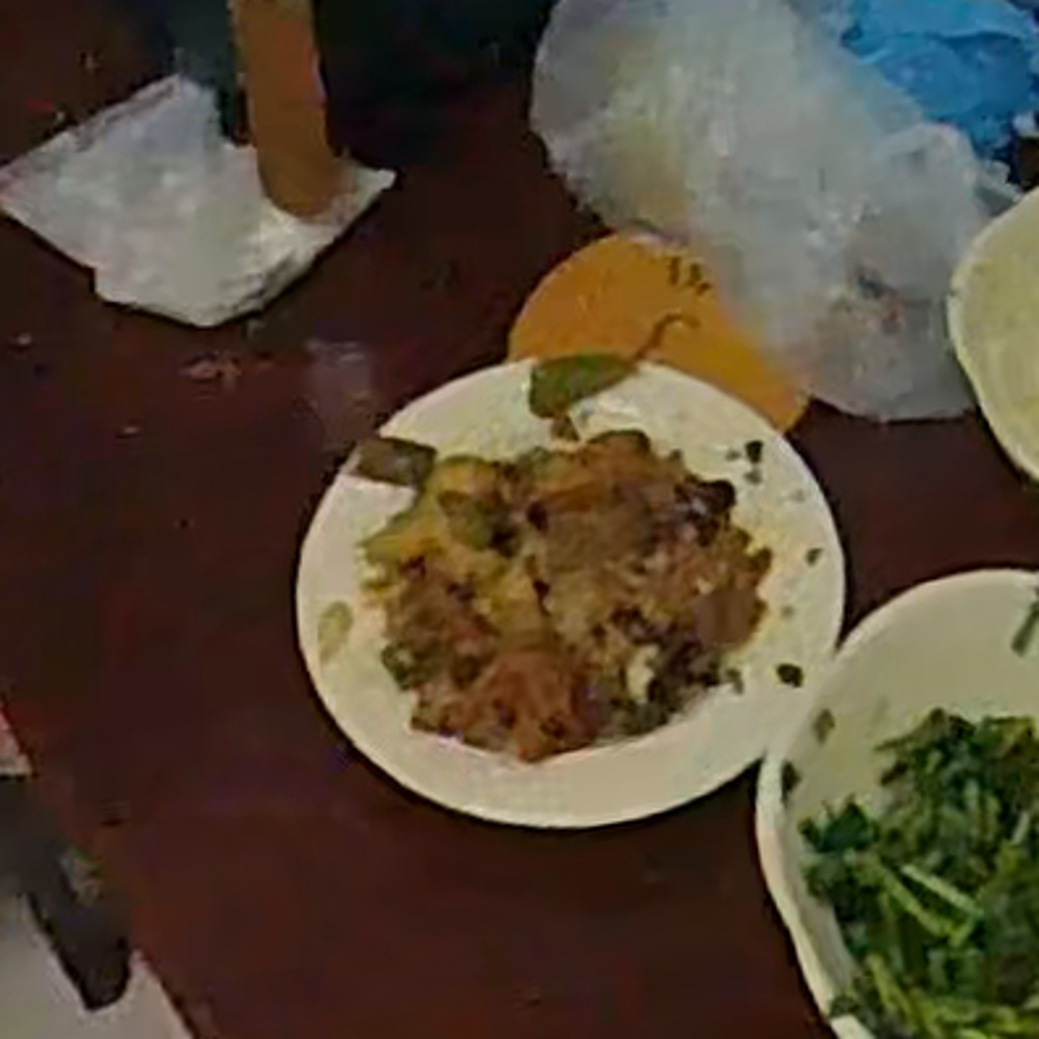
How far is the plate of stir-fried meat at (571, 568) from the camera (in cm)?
71.3
